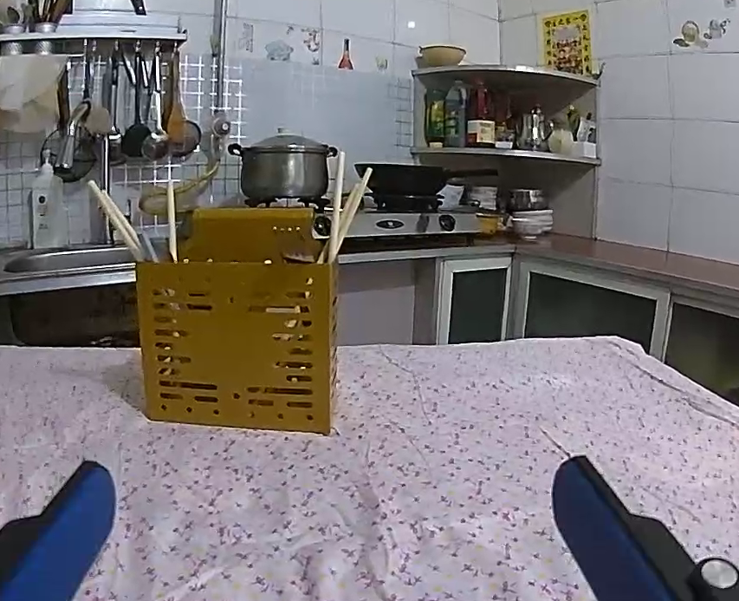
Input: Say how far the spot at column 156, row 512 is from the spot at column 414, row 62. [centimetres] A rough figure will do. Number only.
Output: 207
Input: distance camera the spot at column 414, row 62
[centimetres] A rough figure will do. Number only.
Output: 201
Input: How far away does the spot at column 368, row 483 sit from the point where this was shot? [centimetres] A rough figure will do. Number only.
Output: 33
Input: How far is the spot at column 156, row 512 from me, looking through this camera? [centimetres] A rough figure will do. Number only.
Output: 28
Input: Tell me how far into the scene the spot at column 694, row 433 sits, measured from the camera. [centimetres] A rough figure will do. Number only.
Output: 38
